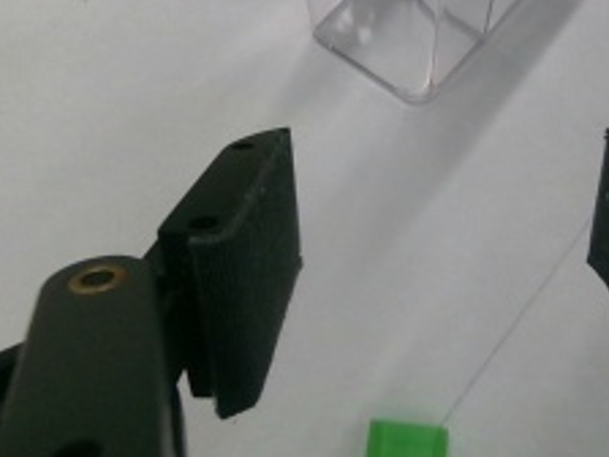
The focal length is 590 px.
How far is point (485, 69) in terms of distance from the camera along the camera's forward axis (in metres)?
0.229

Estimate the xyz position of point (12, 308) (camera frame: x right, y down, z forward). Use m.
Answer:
(-0.097, 0.027, 0.219)

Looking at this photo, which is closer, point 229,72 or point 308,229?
point 308,229

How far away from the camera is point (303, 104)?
0.234 metres

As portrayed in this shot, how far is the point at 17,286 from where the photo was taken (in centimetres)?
22.2

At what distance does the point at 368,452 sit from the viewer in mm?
173

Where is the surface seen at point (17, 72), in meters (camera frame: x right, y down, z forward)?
(-0.112, -0.063, 0.259)

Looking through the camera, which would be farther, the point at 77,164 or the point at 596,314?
the point at 77,164

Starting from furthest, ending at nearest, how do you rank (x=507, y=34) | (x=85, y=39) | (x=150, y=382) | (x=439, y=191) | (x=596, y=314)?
1. (x=85, y=39)
2. (x=507, y=34)
3. (x=439, y=191)
4. (x=596, y=314)
5. (x=150, y=382)

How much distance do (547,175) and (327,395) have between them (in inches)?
4.40

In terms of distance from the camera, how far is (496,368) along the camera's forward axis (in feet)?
0.608

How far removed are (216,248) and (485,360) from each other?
133 mm

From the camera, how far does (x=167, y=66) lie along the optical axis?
0.822 feet

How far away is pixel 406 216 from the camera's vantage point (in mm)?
210

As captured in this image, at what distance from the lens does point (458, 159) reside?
0.216 m

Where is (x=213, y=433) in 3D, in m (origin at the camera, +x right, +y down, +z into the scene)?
(-0.027, 0.064, 0.192)

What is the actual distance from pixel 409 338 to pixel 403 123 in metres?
0.083

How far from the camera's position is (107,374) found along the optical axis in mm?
66

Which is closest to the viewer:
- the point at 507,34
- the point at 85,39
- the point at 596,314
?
the point at 596,314

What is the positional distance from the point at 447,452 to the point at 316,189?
102mm
